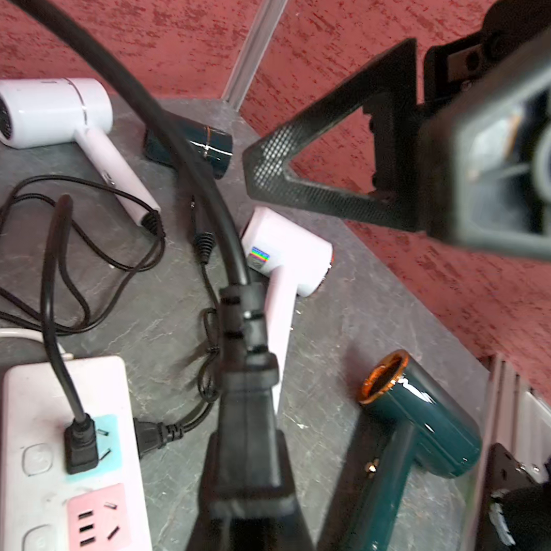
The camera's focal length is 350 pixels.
Prompt: Which direction and how far sideways to align the fingertips with the black plug near 81,431?
a: right 4 inches
b: left 4 inches
Response: b

Prompt: Which direction and how far sideways to align the fingertips with the power strip?
a: right 4 inches
b: left 4 inches
Response: b

Prompt: Which direction along the image's vertical axis must the gripper shift to point at the power strip?
a: down
b: up
Response: a

Prompt: How far does the arm still need to advance before the fingertips are even with the power strip?
a: 2 inches
b: 3 inches
Response: a

Prompt: Would the gripper still be short of the black plug near 81,431 after advancing 1.6 inches in the direction it points?
a: Yes
b: No
Response: a

